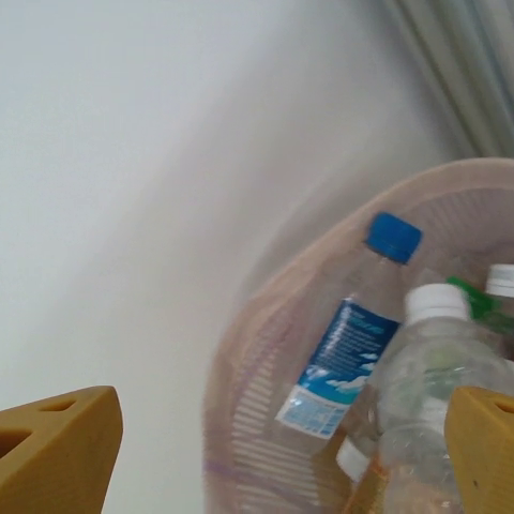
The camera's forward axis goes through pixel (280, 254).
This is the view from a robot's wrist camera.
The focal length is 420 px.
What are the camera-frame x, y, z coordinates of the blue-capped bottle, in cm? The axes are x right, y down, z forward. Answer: 4.3, 3.5, 24.4
